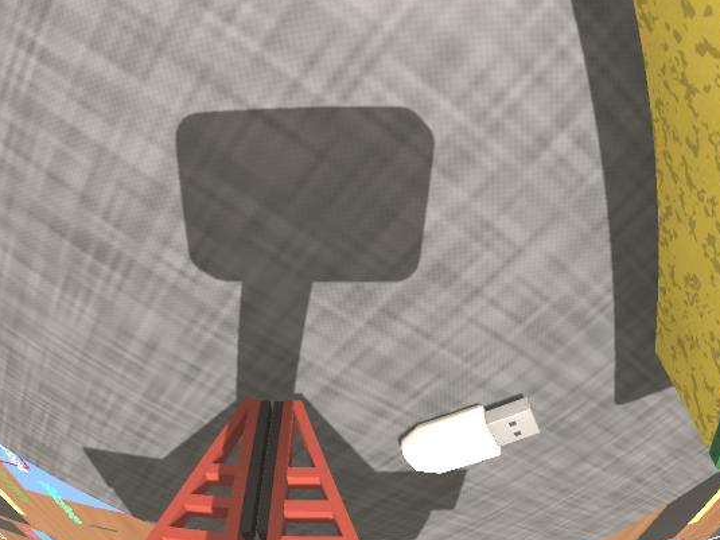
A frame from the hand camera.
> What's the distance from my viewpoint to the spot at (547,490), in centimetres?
15.2 cm
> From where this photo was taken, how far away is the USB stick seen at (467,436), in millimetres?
117 mm
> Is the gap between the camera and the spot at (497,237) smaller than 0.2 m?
yes
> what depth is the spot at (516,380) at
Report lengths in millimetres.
118 mm
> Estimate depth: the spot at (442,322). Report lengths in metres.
0.107 m
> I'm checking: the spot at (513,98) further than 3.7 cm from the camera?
yes
